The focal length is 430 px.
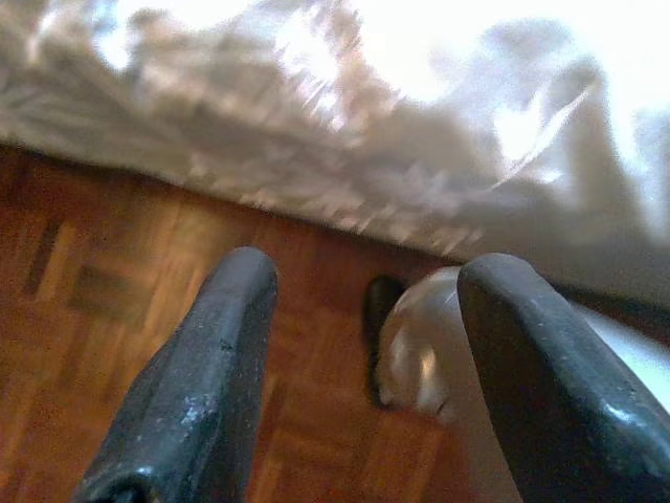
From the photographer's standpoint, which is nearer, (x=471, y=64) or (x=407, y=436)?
(x=471, y=64)

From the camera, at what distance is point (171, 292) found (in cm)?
67.6

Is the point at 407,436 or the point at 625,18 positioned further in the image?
the point at 407,436

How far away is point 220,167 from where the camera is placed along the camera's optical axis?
370 mm

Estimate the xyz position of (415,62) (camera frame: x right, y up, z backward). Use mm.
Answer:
(48, 114, -250)

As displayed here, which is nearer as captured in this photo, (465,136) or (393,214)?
(465,136)

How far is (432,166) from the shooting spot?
276 mm

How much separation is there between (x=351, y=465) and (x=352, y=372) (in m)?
0.153

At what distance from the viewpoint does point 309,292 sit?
685mm

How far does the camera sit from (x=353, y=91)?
0.260 m

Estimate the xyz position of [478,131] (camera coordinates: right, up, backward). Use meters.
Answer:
(0.088, 0.074, -0.256)

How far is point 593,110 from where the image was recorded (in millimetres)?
246

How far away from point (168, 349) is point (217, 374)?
10mm

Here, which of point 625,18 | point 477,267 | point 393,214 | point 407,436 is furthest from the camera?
point 407,436

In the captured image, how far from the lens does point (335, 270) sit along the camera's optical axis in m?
0.682

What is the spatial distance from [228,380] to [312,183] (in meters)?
0.307

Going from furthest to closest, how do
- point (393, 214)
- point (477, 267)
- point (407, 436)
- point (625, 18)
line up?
point (407, 436) → point (393, 214) → point (625, 18) → point (477, 267)

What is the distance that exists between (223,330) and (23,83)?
1.127ft

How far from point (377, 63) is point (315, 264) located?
0.453m

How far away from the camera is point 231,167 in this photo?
0.364m

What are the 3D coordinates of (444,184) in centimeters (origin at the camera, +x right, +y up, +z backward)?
(7.5, 4.6, -28.6)

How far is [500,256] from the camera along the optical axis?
9.6cm

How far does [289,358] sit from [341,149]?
1.577 feet
